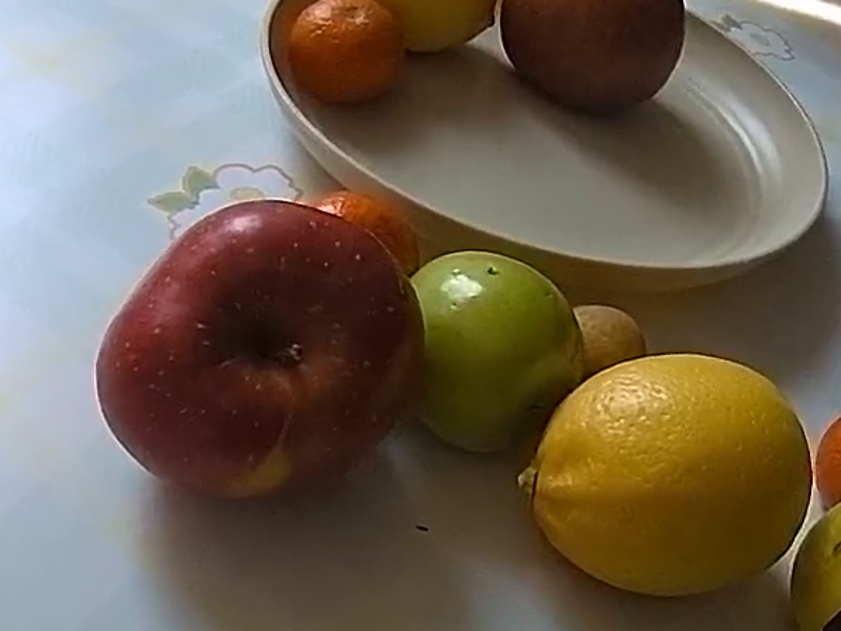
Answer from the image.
With pixel x growing to the right, is the x of the green fruit at (x=500, y=326) minus the x of the apple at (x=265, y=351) negative or positive?
[A] negative
[B] positive
[B] positive
If a detector's box for the green fruit at (x=500, y=326) landed squarely on the apple, is the box displaced to the left or right of where it belongs?
[A] left
[B] right
[A] left
